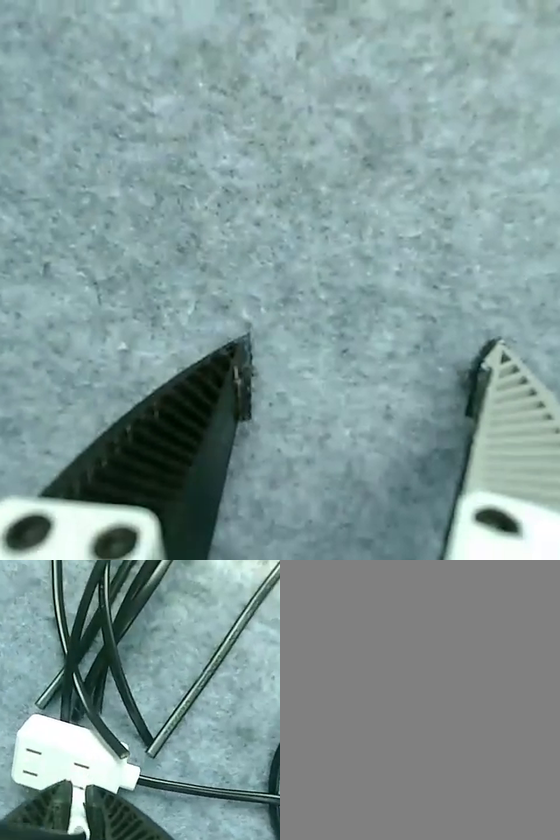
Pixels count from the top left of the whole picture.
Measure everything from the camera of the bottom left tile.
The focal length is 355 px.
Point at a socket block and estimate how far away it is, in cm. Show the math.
Position in the image: (55, 752)
Opposite edges: (14, 746), (138, 777)
Apparent span = √((138 − 14)² + (777 − 746)²) = 128 px
Physical span ≈ 5.6 cm
Distance from the camera = focal length × physical span ÷ apparent span = 355 × 5.6 ÷ 128 = 15.5 cm
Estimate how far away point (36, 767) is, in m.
0.156
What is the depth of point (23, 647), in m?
0.177
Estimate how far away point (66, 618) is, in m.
0.174
